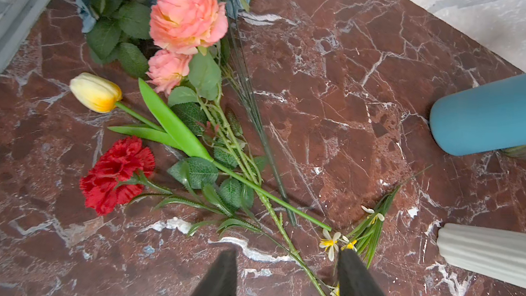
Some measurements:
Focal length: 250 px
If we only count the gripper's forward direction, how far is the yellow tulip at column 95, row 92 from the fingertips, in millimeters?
179 millimeters
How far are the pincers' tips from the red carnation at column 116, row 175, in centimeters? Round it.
21 centimeters
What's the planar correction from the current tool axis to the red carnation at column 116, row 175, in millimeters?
Left by 158 millimeters; down by 55 millimeters
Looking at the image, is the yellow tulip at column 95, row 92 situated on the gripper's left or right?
Left
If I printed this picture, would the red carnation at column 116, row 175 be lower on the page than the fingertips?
No
